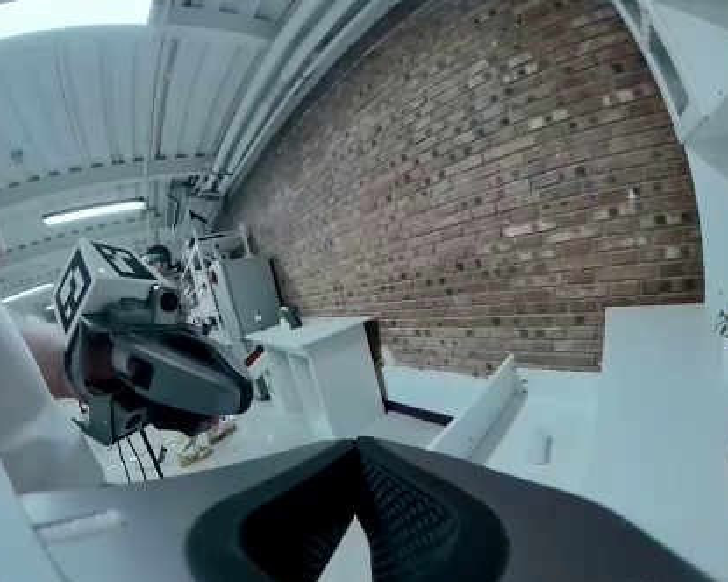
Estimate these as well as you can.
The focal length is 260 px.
Can you tell if the point at (374, 212) is more than 1 meter away from the camera?
A. Yes B. No
Answer: A. Yes
distance from camera to the point at (246, 307)?
A. 6.1 meters B. 4.0 meters C. 2.6 meters
Answer: C. 2.6 meters
What is the distance between the camera and the point at (420, 307)?
A. 0.7 meters B. 1.6 meters
Answer: B. 1.6 meters
Say the depth of the point at (499, 323).
A. 2.0 meters B. 3.2 meters C. 1.2 meters
Answer: C. 1.2 meters
